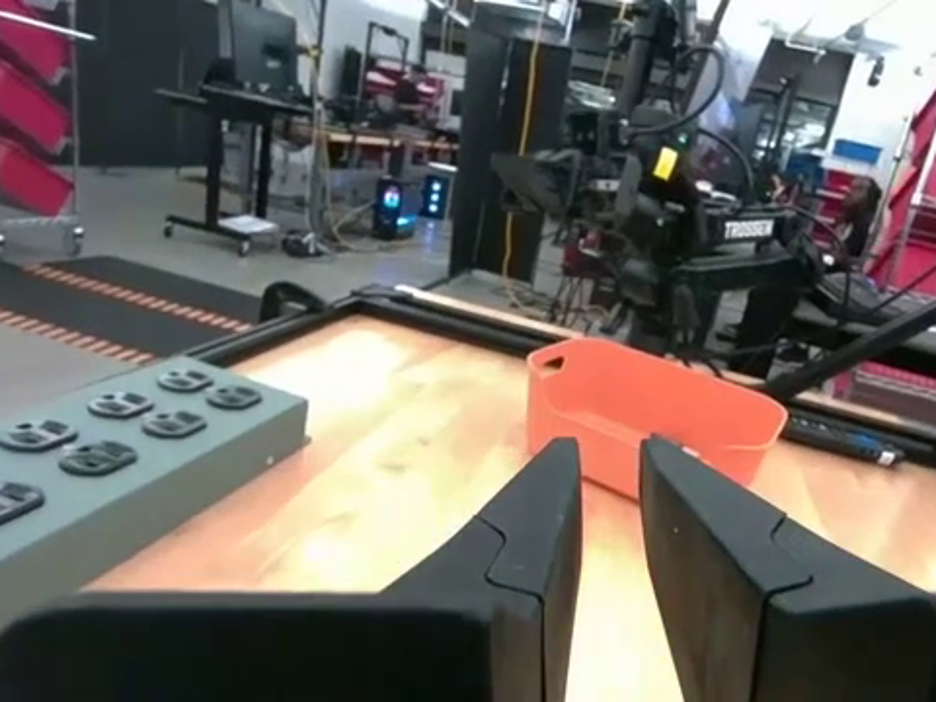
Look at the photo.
Query: Say whether I should move up or down, in my camera's view, to point at the grey power strip near x=6, y=566.
Result: down
Query: In the approach direction, what's the distance between the fingertips and the grey power strip near x=6, y=566, in mm?
Result: 117
Query: Before grasping the grey power strip near x=6, y=566, should you move the gripper right? Reply YES or NO.
Result: NO
